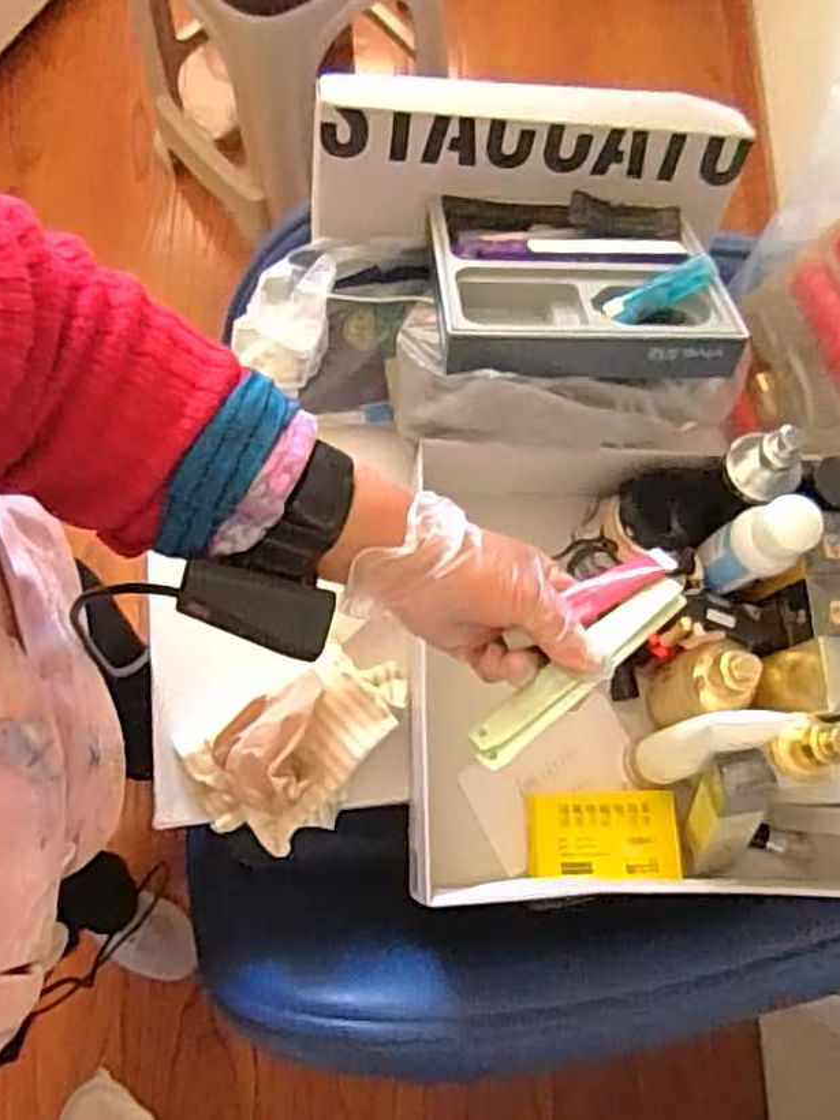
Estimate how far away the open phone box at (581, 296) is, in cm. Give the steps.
Edges: (435, 312), (740, 312)
Actual size ≈ 20.4 cm
Apparent size = 740 - 435 = 305 px
Focal length ≈ 840 px
Distance = focal length * actual size / apparent size = 840 * 20.4 / 305 = 56.2 cm
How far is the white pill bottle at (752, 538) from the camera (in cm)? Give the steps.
Edges: (696, 566), (824, 520)
Actual size ≈ 8.8 cm
Apparent size = sqrt((824 - 696)^2 + (566 - 520)^2) = 136 px
Distance = focal length * actual size / apparent size = 840 * 8.8 / 136 = 54.4 cm
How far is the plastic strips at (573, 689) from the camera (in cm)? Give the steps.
Edges: (476, 759), (681, 584)
Actual size ≈ 13.6 cm
Apparent size = sqrt((681 - 476)^2 + (759 - 584)^2) = 270 px
Distance = focal length * actual size / apparent size = 840 * 13.6 / 270 = 42.3 cm
